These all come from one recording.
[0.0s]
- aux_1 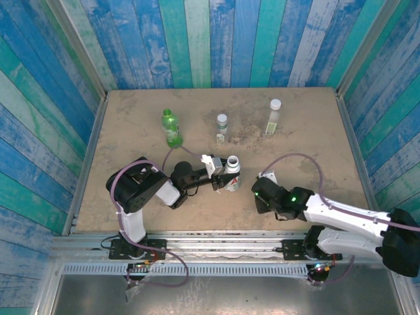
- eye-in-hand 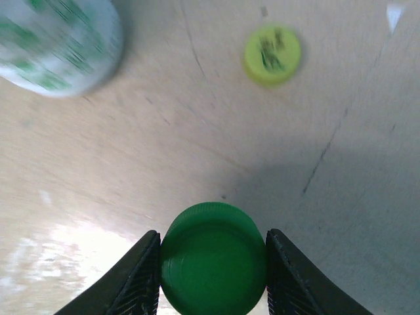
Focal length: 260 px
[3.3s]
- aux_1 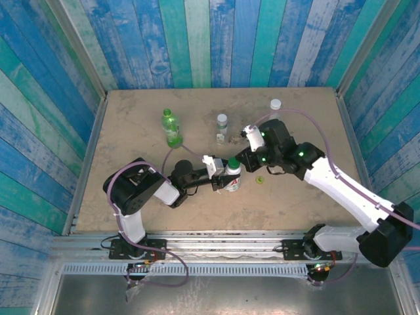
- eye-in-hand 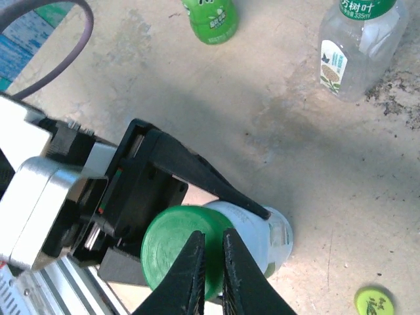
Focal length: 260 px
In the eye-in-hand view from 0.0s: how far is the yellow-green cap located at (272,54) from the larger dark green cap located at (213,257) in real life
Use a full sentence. Measured in 3D, the distance from the larger dark green cap located at (213,257) to the yellow-green cap located at (272,54) is 0.102 meters.
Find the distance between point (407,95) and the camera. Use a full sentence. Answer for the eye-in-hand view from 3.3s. The camera's distance to point (407,95) comes out to 0.279 meters.
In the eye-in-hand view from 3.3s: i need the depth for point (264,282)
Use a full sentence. Point (264,282) sits 0.059 meters from the camera.
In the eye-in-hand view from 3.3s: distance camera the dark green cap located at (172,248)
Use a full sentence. The camera's distance to the dark green cap located at (172,248) comes out to 0.106 meters.
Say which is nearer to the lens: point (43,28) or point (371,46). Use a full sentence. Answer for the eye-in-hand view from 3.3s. Of point (43,28) and point (371,46), the shallower in depth is point (371,46).
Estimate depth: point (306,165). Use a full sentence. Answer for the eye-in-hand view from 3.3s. The distance from the camera to point (306,165) is 0.294 meters.
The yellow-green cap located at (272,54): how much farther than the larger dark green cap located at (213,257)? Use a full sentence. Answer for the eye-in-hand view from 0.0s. Relative to the larger dark green cap located at (213,257), the yellow-green cap located at (272,54) is further back by 0.044 meters.
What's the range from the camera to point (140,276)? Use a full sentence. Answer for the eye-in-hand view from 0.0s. The depth of point (140,276) is 0.068 meters.
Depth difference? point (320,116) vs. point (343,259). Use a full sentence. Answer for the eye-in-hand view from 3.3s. Behind point (343,259), at a greater camera distance, sits point (320,116), by 0.048 meters.
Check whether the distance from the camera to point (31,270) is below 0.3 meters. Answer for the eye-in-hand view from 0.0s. Yes.
